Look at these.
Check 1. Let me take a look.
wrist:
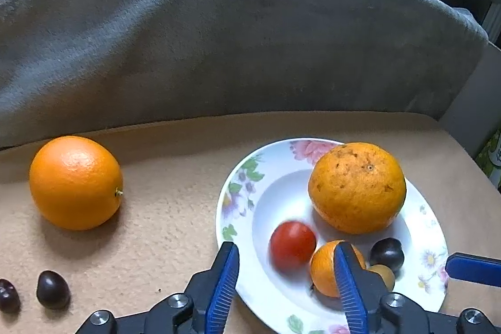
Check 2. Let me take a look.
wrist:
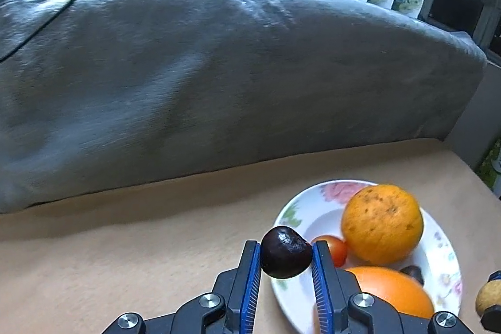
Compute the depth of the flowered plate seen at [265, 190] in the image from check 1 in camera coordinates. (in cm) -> 20.5
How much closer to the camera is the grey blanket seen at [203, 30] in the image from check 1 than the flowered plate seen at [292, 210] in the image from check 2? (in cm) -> 5.9
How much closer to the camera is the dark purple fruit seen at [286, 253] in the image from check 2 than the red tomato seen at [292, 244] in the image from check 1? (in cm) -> 5.1
